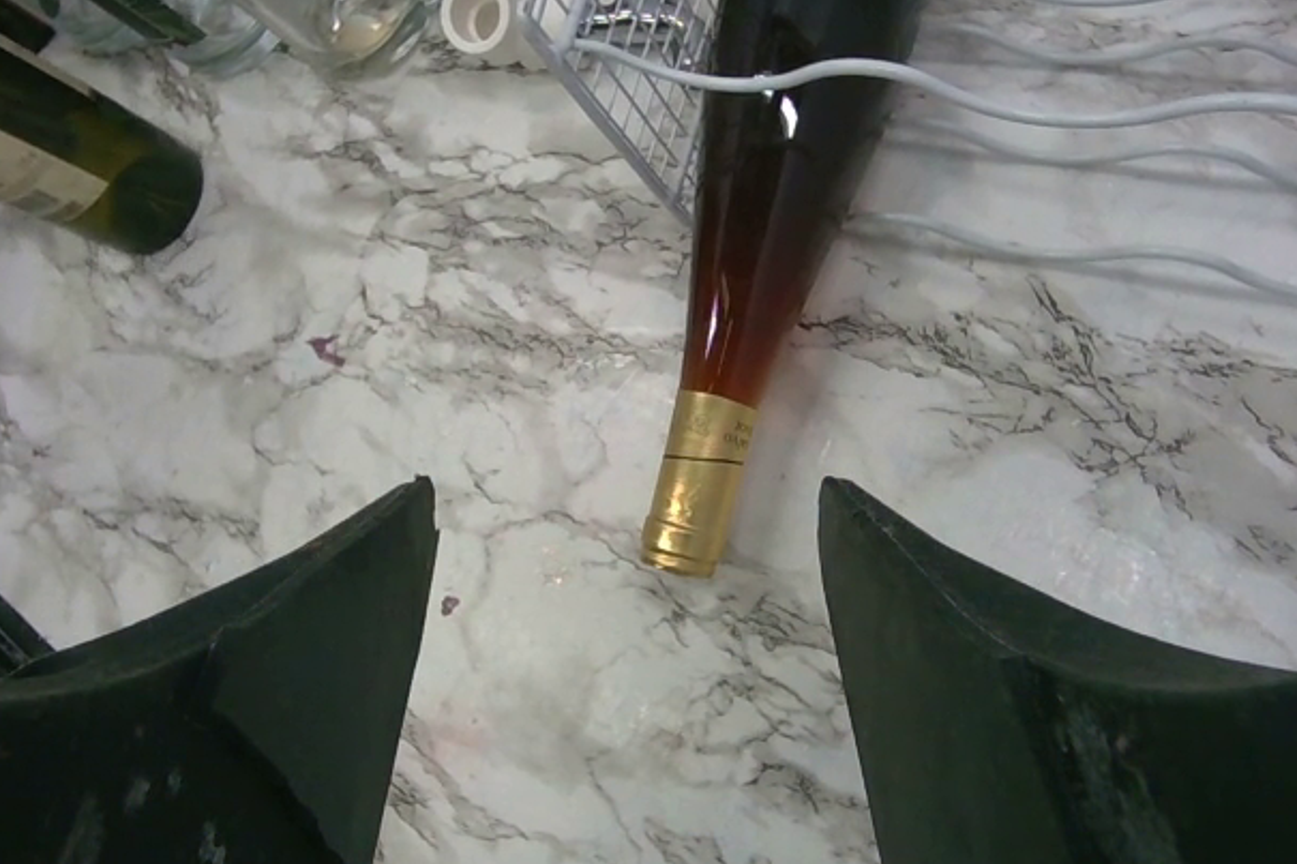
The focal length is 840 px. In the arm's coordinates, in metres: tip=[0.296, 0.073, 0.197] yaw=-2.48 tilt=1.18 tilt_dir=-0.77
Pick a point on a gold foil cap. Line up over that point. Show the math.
Gold foil cap: pixel (684, 534)
Where the gripper would land: (806, 572)
Error right in the picture: about -0.033 m
Error up in the picture: about 0.011 m
Picture right, in the arm's axes = (cos(yaw), sin(yaw)) = (cos(-2.48), sin(-2.48)) = (-0.789, -0.614)
Picture up, in the arm's axes = (-sin(yaw), cos(yaw)) = (0.614, -0.789)
Move = error right * picture right + error up * picture up = -0.033 * (-0.789, -0.614) + 0.011 * (0.614, -0.789) = (0.033, 0.012) m
New position = tip + move = (0.296, 0.073) + (0.033, 0.012) = (0.329, 0.085) m
Length of the move = sqrt(0.033^2 + 0.012^2) = 0.035 m
Lined up before the move (within 0.02 m)? 0.035 >= 0.02, so no
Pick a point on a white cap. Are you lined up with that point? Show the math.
White cap: pixel (481, 26)
Where the gripper would land: (806, 572)
Error right in the picture: about -0.122 m
Error up in the picture: about 0.242 m
Picture right, in the arm's axes = (cos(yaw), sin(yaw)) = (cos(-2.48), sin(-2.48)) = (-0.789, -0.614)
Picture up, in the arm's axes = (-sin(yaw), cos(yaw)) = (0.614, -0.789)
Move = error right * picture right + error up * picture up = -0.122 * (-0.789, -0.614) + 0.242 * (0.614, -0.789) = (0.245, -0.116) m
New position = tip + move = (0.296, 0.073) + (0.245, -0.116) = (0.541, -0.043) m
Length of the move = sqrt(0.245^2 + (-0.116)^2) = 0.271 m
Lined up (within 0.02 m)? 0.271 >= 0.02, so no
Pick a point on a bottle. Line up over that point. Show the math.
Bottle: pixel (56, 151)
Where the gripper would land: (806, 572)
Error right in the picture: about -0.343 m
Error up in the picture: about 0.211 m
Picture right, in the arm's axes = (cos(yaw), sin(yaw)) = (cos(-2.48), sin(-2.48)) = (-0.789, -0.614)
Picture up, in the arm's axes = (-sin(yaw), cos(yaw)) = (0.614, -0.789)
Move = error right * picture right + error up * picture up = -0.343 * (-0.789, -0.614) + 0.211 * (0.614, -0.789) = (0.400, 0.044) m
New position = tip + move = (0.296, 0.073) + (0.400, 0.044) = (0.696, 0.117) m
Length of the move = sqrt(0.400^2 + 0.044^2) = 0.402 m
Lined up before the move (within 0.02 m)? 0.402 >= 0.02, so no
